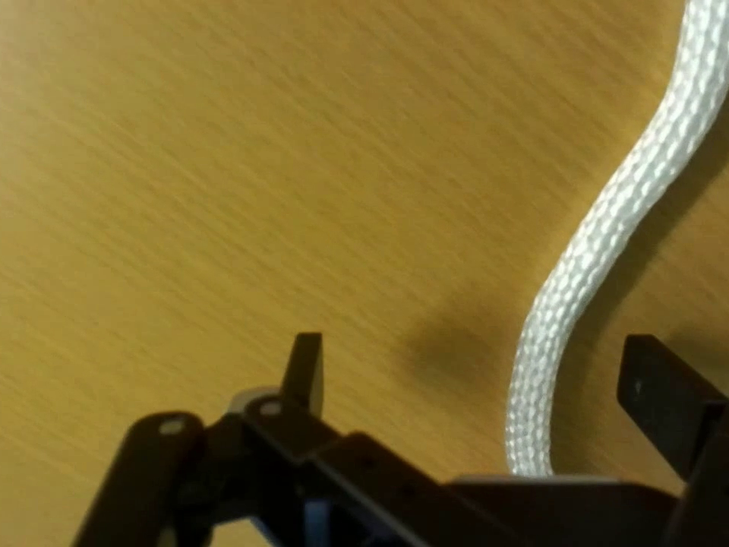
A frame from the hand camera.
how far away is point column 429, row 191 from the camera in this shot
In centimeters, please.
16.1cm
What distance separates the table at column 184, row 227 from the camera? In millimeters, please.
173mm
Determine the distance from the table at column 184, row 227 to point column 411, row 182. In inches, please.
2.8in
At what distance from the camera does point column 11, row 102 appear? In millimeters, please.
166mm
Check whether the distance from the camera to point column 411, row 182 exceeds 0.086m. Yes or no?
yes
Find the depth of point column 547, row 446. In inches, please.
6.8in
